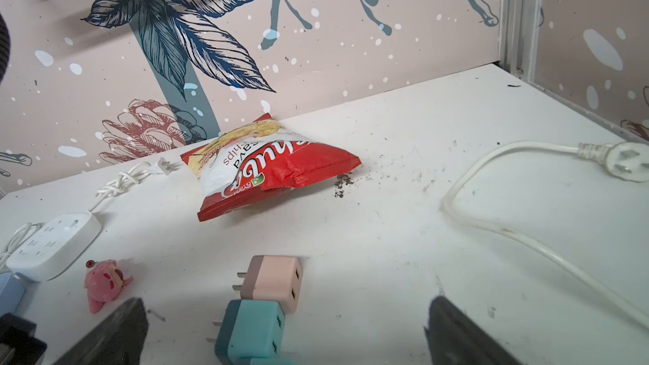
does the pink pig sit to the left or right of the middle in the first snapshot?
left
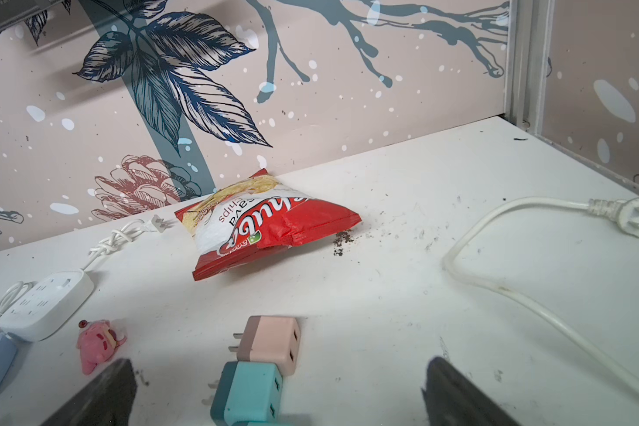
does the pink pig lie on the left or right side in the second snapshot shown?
left
